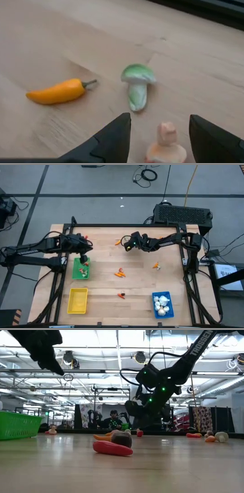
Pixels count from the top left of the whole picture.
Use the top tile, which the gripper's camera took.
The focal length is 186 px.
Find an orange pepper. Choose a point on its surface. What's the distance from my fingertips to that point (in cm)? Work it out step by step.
Where the fingertips would meet: pixel (162, 120), depth ~ 10.9 cm
Orange pepper: pixel (58, 92), depth ~ 15.6 cm
Forward = object depth - fingertip depth = 15.6 - 10.9 = 4.7 cm
Right of the fingertips ~ -8.3 cm
Down from the fingertips ~ -1.6 cm
Straight-line distance = sqrt(forward**2 + right**2 + down**2) = sqrt(4.7**2 + (-8.3)**2 + (-1.6)**2) = 9.7 cm
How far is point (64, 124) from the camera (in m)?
0.15
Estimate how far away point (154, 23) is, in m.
0.20
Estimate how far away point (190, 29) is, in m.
0.19
